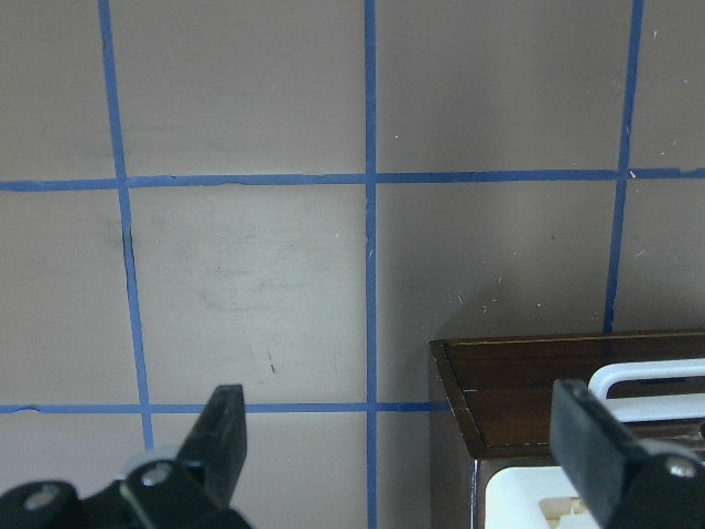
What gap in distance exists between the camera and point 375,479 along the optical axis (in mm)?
554

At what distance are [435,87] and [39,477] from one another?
1.908 ft

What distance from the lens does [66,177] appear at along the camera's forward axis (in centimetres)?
49.3

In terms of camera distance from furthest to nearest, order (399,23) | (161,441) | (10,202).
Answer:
(161,441) > (10,202) > (399,23)

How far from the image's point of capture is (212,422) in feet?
0.397

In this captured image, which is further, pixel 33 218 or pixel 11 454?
pixel 11 454

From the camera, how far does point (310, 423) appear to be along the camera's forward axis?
54.1cm

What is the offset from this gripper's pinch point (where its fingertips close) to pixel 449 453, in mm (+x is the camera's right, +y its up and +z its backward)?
(58, -110, -243)

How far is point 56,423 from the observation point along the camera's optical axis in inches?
21.41

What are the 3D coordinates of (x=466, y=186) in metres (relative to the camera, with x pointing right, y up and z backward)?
(0.100, 0.073, -0.491)

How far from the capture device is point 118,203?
49.7 centimetres

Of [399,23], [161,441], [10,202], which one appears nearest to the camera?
[399,23]

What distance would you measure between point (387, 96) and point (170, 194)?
0.743ft

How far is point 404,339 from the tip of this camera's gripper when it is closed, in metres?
0.367

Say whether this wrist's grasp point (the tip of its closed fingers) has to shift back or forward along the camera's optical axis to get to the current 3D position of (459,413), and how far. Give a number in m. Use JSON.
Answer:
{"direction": "forward", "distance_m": 0.212}

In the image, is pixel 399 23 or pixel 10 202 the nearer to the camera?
pixel 399 23

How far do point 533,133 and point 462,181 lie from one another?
0.258 feet

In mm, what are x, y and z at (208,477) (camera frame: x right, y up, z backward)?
(-33, -46, -111)

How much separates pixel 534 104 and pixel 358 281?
235 mm

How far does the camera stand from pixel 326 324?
0.520 metres

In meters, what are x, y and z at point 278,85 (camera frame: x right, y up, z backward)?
(-0.077, 0.164, -0.474)

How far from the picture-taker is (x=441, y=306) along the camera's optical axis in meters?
0.515

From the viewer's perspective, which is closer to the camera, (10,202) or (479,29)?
(479,29)

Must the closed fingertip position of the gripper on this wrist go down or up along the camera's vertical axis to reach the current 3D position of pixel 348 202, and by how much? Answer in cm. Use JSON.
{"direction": "up", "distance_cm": 9.7}

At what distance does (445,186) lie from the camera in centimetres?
49.2

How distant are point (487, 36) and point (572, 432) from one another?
42.2 centimetres

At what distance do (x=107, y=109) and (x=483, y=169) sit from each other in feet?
1.170
